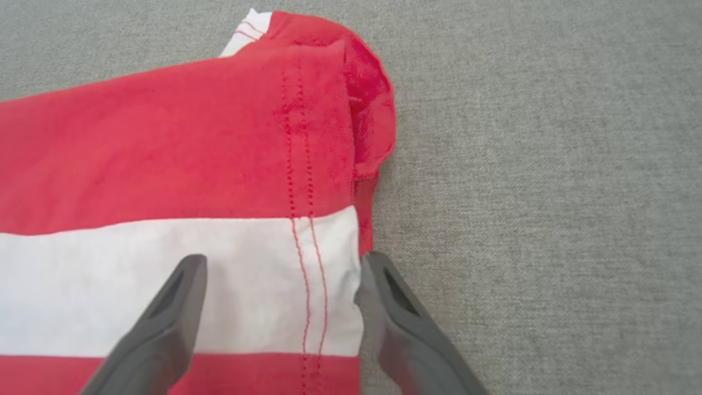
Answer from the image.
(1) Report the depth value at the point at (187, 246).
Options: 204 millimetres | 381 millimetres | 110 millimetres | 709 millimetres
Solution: 110 millimetres
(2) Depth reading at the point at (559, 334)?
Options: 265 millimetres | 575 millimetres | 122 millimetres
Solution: 122 millimetres
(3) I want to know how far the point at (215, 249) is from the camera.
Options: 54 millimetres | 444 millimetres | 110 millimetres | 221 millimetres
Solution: 110 millimetres
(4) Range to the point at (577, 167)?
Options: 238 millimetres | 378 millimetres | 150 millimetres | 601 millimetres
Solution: 150 millimetres
